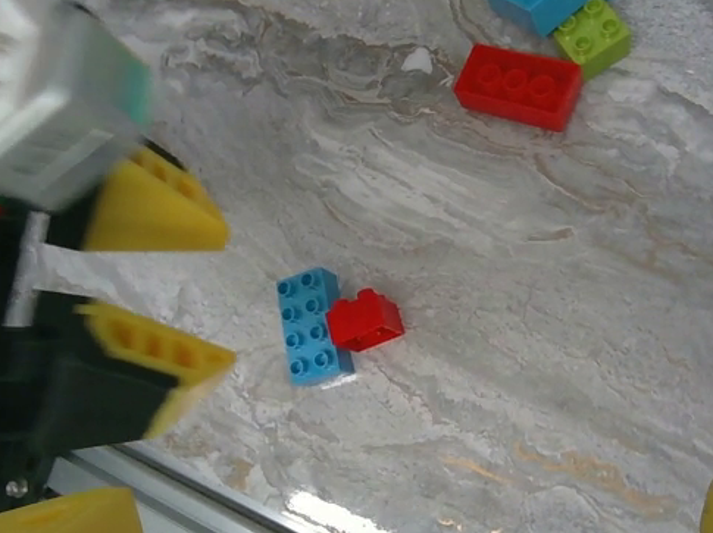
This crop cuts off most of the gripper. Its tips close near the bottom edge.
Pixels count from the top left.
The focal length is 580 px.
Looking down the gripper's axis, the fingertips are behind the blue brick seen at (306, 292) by 23.5 centimeters.
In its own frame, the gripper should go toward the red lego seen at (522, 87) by 5.9 centimeters to the right and 4.0 centimeters up.
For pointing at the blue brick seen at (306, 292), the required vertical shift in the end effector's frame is down.
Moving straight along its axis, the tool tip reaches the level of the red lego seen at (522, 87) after 26.2 centimeters.
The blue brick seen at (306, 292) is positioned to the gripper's left.
